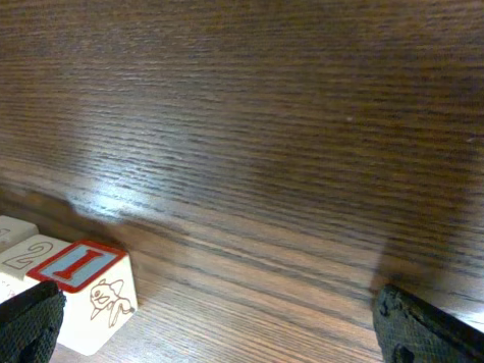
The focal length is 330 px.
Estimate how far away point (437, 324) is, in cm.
7.0
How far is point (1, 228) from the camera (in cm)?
16.5
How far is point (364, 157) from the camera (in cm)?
8.8
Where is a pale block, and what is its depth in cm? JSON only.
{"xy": [91, 271], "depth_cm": 13.0}
